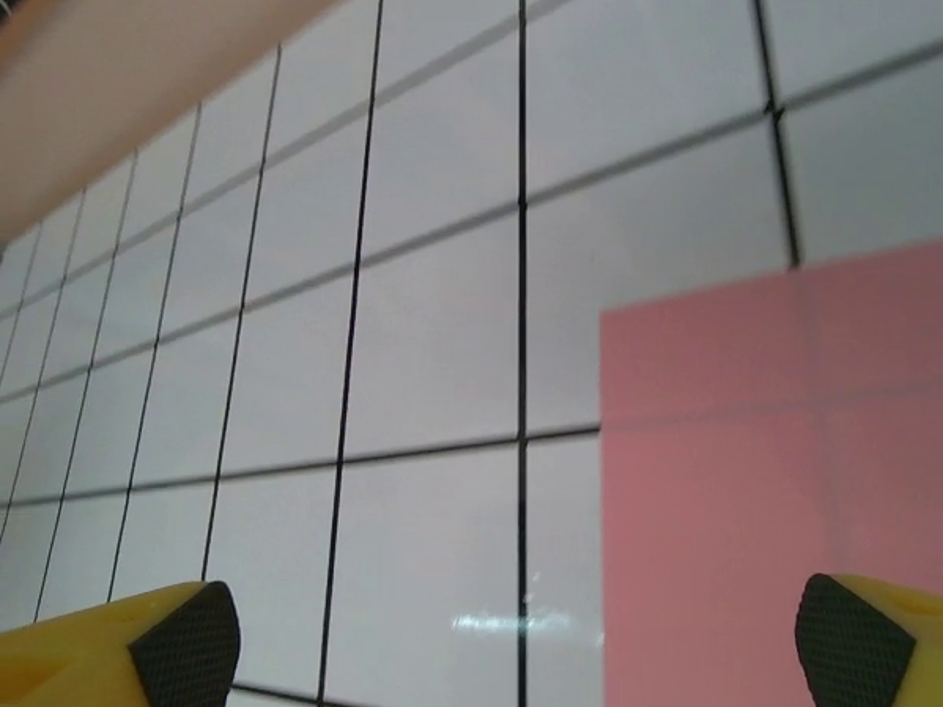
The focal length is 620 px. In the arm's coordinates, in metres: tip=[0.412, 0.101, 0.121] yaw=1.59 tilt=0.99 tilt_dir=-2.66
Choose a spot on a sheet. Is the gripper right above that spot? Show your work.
Sheet: at (803, 501)
Spot straight below the gripper: (729, 616)
Gap right in the image ≈ 0.026 m
Gap up in the image ≈ 0.030 m
Image right, in the arm's axes = (cos(yaw), sin(yaw)) = (cos(1.59), sin(1.59)) = (-0.019, 1.000)
Image up, in the arm's axes = (-sin(yaw), cos(yaw)) = (-1.000, -0.019)
Move = gap right · image right + gap up · image up = 0.026 · (-0.019, 1.000) + 0.030 · (-1.000, -0.019) = (-0.030, 0.025) m
New position = tip + move = (0.412, 0.101) + (-0.030, 0.025) = (0.382, 0.126) m
Distance to move = √((-0.030)² + 0.025²) = 0.039 m
Lined up (within 0.02 m)? 0.039 ≥ 0.02, so no
